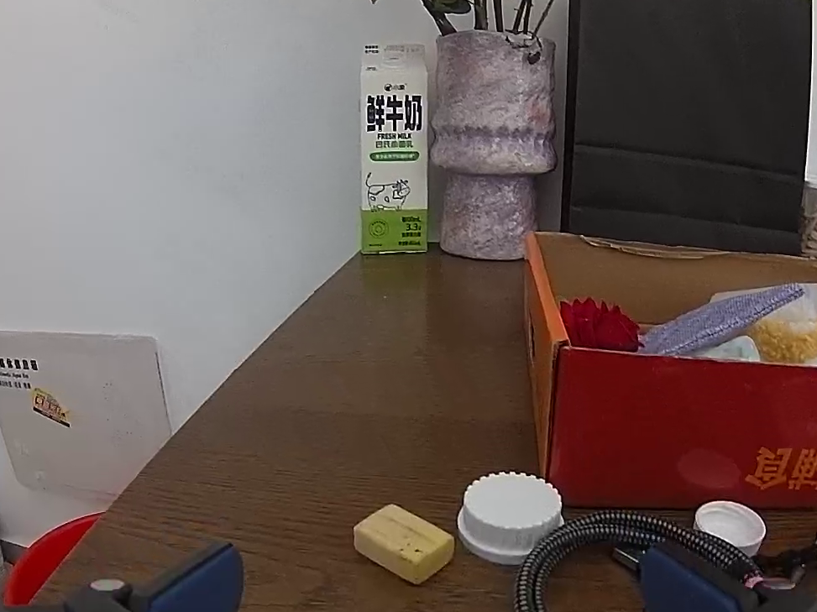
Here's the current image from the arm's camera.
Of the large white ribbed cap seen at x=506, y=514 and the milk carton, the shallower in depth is the large white ribbed cap.
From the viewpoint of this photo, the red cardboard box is 9.2 in away.
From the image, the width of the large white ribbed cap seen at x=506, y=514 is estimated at 1.4 in.
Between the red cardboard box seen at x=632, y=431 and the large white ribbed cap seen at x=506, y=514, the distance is 2.3 in.
